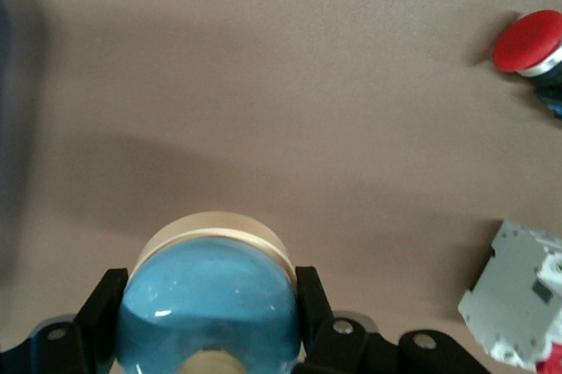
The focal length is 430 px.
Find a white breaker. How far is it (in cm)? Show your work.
Pixel: (534, 309)
Edge pixels: (517, 366), (561, 241)
Span in pixels = sqrt((561 - 517)^2 + (366 - 241)^2) = 133 px
Actual span: about 7.8 cm
Distance = focal length * actual span / span in pixels = 430 * 7.8 / 133 = 25.2 cm
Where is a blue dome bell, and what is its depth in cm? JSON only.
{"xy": [209, 305], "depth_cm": 11.8}
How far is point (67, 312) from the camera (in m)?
0.303
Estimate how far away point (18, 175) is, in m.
0.275
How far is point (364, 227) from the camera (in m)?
0.279
